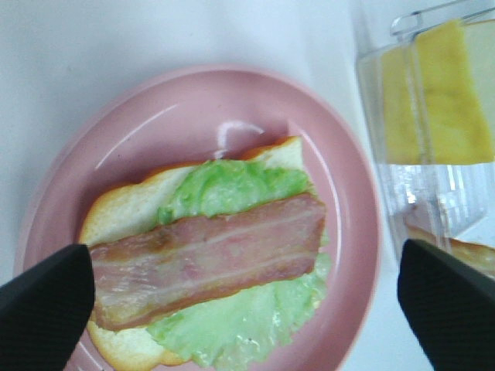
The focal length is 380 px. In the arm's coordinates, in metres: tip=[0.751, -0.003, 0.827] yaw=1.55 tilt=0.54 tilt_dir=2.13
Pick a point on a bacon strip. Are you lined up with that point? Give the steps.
Bacon strip: at (196, 259)
Going straight down, the gripper lands at: (173, 220)
Offset right in the picture ≈ 0.012 m
Offset up in the picture ≈ -0.021 m
Picture right, in the arm's axes = (cos(yaw), sin(yaw)) = (cos(1.55), sin(1.55)) = (0.021, 1.000)
Picture up, in the arm's axes = (-sin(yaw), cos(yaw)) = (-1.000, 0.021)
Move = offset right * picture right + offset up * picture up = 0.012 * (0.021, 1.000) + (-0.021) * (-1.000, 0.021) = (0.021, 0.012) m
New position = tip + move = (0.751, -0.003) + (0.021, 0.012) = (0.772, 0.009) m
Distance to move = sqrt(0.021^2 + 0.012^2) = 0.024 m
Lined up (within 0.02 m)? 0.024 >= 0.02, so no
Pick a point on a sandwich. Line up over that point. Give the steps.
Sandwich: at (212, 267)
Going straight down, the gripper lands at: (173, 220)
Offset right in the picture ≈ 0.021 m
Offset up in the picture ≈ -0.026 m
Picture right, in the arm's axes = (cos(yaw), sin(yaw)) = (cos(1.55), sin(1.55)) = (0.021, 1.000)
Picture up, in the arm's axes = (-sin(yaw), cos(yaw)) = (-1.000, 0.021)
Move = offset right * picture right + offset up * picture up = 0.021 * (0.021, 1.000) + (-0.026) * (-1.000, 0.021) = (0.026, 0.020) m
New position = tip + move = (0.751, -0.003) + (0.026, 0.020) = (0.777, 0.017) m
Distance to move = sqrt(0.026^2 + 0.020^2) = 0.033 m
Lined up before moving (within 0.02 m)? 0.033 >= 0.02, so no
